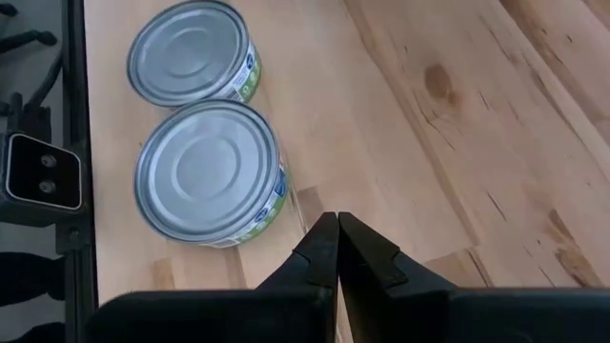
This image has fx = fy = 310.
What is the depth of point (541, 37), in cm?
20.2
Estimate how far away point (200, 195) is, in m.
0.17
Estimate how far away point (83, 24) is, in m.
0.28
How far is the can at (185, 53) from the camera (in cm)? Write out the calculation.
Physical span ~ 8.8 cm
Edge pixels: (128, 58), (255, 48)
Span in the image = sqrt((255 - 128)**2 + (58 - 48)**2) = 127 px
Distance from the camera = focal length * physical span / span in the image = 310 * 8.8 / 127 = 21.5 cm
